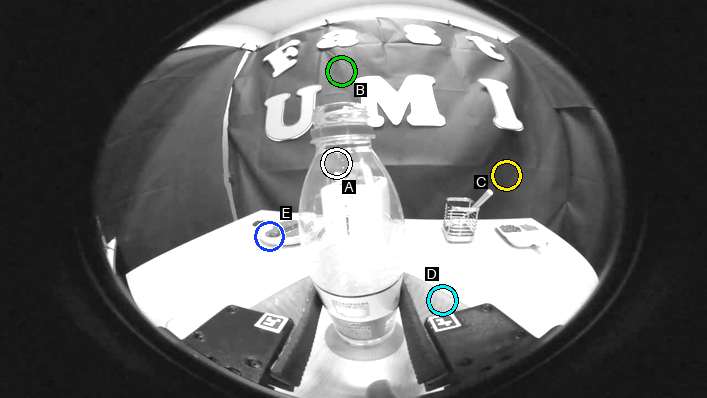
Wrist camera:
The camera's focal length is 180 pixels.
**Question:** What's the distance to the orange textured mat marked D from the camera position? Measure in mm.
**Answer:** about 90 mm

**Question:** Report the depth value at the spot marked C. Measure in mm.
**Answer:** about 493 mm

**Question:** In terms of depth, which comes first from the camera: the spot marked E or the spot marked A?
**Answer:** the spot marked A

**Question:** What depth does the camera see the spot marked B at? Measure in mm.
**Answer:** about 602 mm

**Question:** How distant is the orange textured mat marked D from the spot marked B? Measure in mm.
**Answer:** about 942 mm

